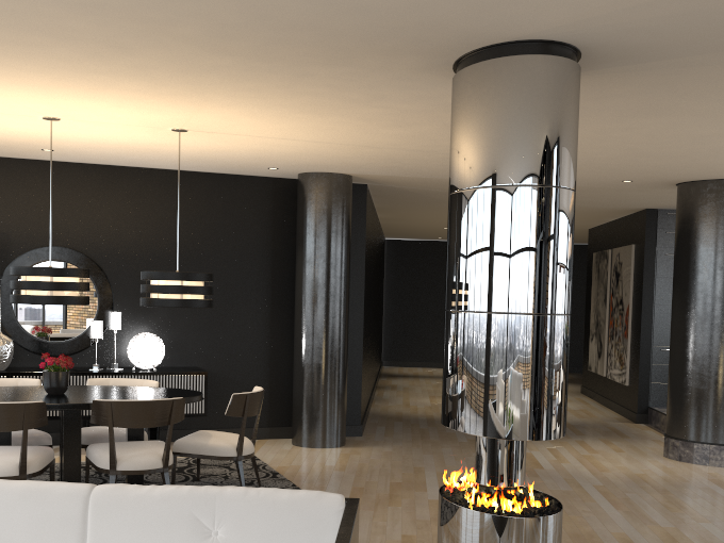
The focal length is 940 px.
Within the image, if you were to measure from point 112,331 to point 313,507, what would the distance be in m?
6.27

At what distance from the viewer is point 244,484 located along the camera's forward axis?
6.93 m

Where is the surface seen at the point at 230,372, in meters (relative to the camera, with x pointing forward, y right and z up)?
(9.69, -1.36, -1.04)

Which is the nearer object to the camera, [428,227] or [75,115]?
[75,115]

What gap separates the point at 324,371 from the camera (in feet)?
30.6

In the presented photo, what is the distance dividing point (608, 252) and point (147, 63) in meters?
9.95

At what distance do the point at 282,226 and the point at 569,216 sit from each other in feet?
18.9

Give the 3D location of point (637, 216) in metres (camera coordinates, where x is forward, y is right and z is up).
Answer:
(12.32, 3.61, 0.71)

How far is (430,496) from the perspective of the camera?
716cm

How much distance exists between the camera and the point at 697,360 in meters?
8.94

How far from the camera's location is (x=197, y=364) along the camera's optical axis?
31.4 feet

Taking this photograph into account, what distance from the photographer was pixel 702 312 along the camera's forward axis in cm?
894

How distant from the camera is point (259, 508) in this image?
11.4 feet

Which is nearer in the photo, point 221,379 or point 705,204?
point 705,204

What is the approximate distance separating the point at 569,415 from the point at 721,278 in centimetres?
409

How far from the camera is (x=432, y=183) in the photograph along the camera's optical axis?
394 inches

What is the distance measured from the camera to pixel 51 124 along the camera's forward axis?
6.85 metres

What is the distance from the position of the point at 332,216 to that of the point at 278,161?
940mm

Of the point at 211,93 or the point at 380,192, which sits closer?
the point at 211,93

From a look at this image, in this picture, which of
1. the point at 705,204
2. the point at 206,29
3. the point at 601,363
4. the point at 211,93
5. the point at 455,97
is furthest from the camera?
the point at 601,363

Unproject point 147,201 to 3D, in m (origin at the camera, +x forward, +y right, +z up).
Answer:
(9.45, -2.12, 0.68)

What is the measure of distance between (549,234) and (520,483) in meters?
1.19

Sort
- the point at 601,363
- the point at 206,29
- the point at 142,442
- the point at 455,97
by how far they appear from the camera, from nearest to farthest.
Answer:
the point at 206,29, the point at 455,97, the point at 142,442, the point at 601,363
